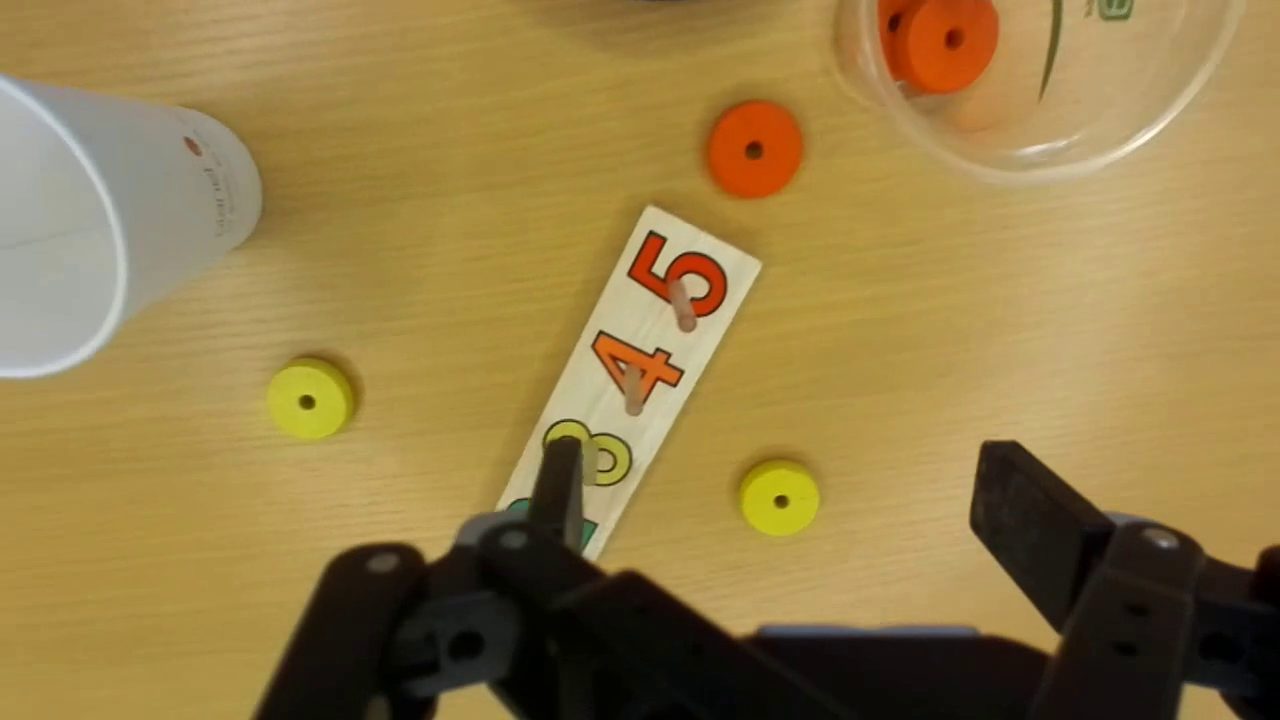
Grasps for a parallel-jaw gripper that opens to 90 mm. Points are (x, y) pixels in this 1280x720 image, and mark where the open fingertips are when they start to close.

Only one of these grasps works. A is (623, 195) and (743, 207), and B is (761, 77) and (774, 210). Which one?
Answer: B

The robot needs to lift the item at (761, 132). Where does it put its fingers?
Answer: [[664, 165], [839, 124]]

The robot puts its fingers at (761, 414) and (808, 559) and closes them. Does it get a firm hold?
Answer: Yes

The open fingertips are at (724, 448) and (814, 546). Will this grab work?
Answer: Yes

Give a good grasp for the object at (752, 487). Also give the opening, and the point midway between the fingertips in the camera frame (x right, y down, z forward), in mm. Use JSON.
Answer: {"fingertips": [[718, 509], [836, 474]], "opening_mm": 58, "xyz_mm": [63, 60, 346]}

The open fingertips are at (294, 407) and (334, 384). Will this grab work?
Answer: No

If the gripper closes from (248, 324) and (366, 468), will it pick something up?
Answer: No

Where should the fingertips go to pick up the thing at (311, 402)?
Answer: [[265, 428], [364, 361]]

